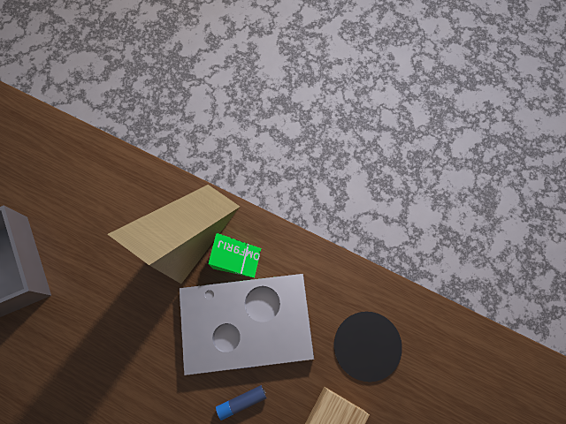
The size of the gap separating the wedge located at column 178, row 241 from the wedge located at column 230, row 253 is 7 mm.
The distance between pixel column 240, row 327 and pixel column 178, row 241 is 154 mm.
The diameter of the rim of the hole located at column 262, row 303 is 49 mm.
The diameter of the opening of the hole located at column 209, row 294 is 13 mm.
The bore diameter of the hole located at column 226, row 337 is 37 mm.
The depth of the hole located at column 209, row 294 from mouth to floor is 4 mm.
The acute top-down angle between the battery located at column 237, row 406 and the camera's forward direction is 67°.
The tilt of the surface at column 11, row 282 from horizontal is 0°.
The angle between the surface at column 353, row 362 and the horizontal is 0°.
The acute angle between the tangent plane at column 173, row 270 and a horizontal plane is 90°.
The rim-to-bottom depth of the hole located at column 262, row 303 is 16 mm.
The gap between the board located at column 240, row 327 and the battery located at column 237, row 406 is 24 mm.
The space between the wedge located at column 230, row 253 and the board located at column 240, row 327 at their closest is 5 mm.
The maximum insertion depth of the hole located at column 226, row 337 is 17 mm.
